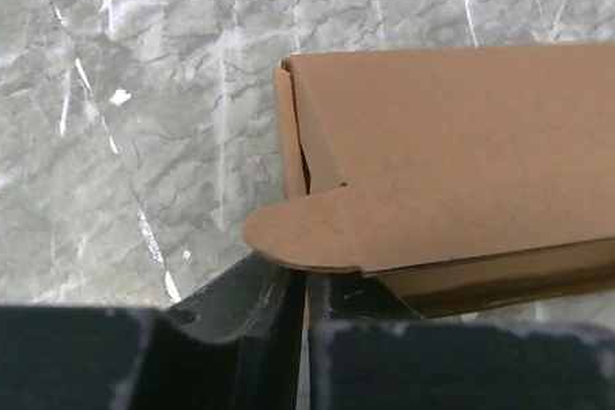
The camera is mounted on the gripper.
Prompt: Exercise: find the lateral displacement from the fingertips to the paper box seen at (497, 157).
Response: That's 43 mm right.

